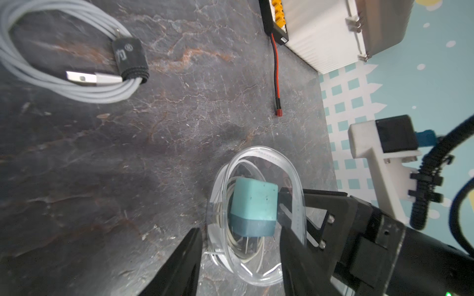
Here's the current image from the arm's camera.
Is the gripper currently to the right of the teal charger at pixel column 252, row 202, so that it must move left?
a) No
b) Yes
a
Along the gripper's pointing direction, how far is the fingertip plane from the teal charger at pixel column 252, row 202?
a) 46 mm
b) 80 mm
a
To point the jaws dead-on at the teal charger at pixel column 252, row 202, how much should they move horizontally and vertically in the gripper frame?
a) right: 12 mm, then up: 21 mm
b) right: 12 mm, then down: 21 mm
b
